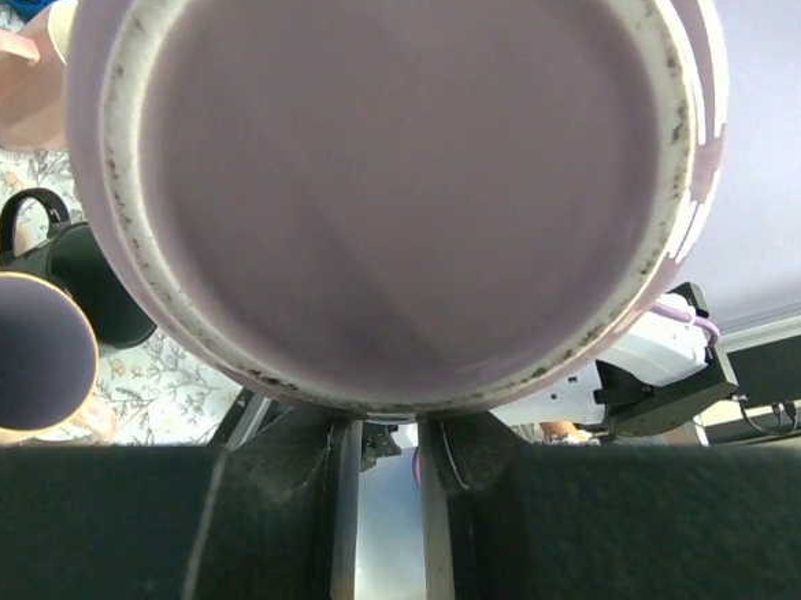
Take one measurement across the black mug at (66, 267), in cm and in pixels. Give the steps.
True size ~ 12.8 cm
Edge pixels: (4, 205), (140, 342)
Apparent size = sqrt((140 - 4)**2 + (342 - 205)**2) = 193 px
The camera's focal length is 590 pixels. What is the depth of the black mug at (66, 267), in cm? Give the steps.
Distance from the camera = focal length * true size / apparent size = 590 * 12.8 / 193 = 39.1 cm
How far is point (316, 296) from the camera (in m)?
0.092
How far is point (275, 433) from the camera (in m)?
0.088
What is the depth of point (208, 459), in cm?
3.4
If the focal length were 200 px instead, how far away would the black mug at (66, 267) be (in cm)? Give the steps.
Distance from the camera = focal length * true size / apparent size = 200 * 12.8 / 193 = 13.3 cm
